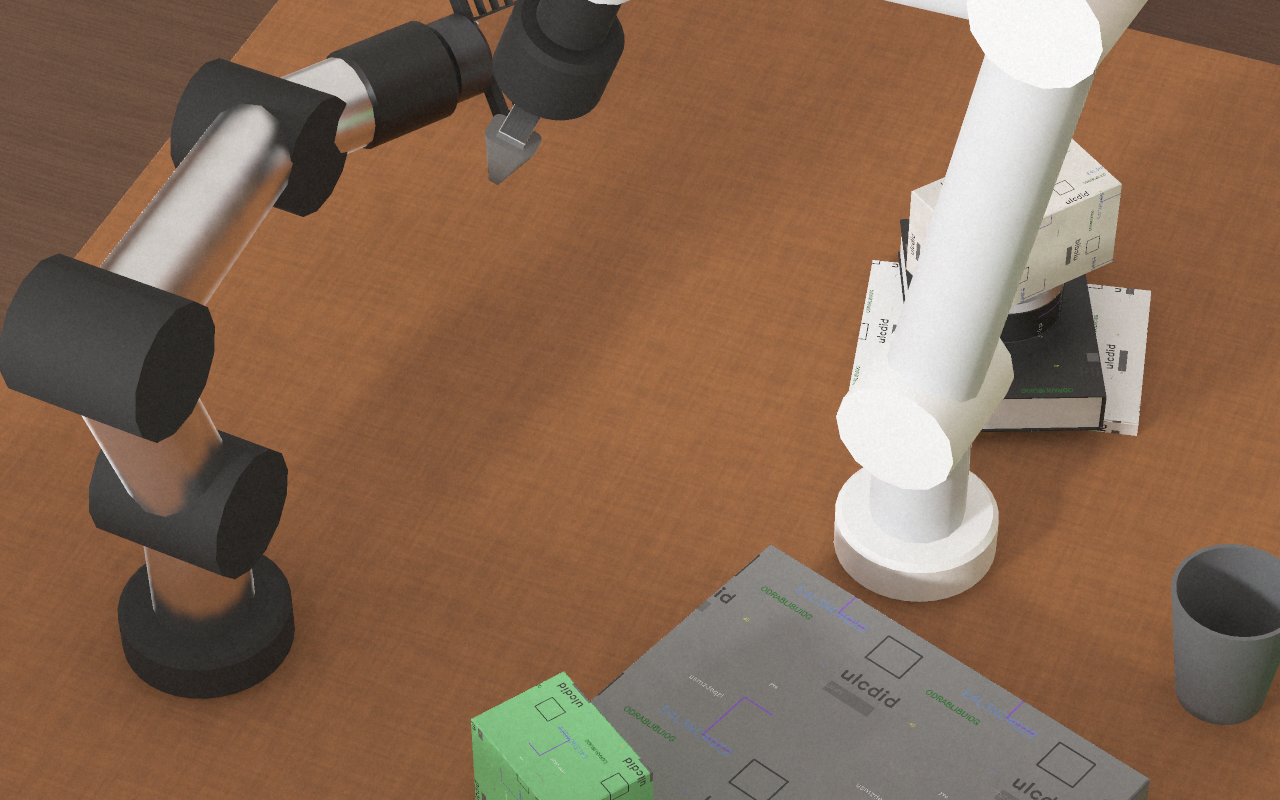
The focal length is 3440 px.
Question: please estimate depth for the cup @ x=1225, y=631
Round it. Tell me briefly.
Answer: About 7 ft from the camera.

Question: Checking: how far is point x=614, y=543 from my camera right now? Round it. Tell me briefly.
Answer: 7 ft, roughly.

Question: If I drew a straight line from the cup @ x=1225, y=631 to point x=806, y=584, how long would it be? Round it. Answer in a sentence.
Answer: That's roughly 1 ft.

Question: Is point x=887, y=463 or point x=904, y=14 the nearer one? Tell me briefly.
Answer: point x=887, y=463

Question: What's the range from the camera to point x=544, y=130? Round it. Answer in a sentence.
Answer: The depth is 8 ft.

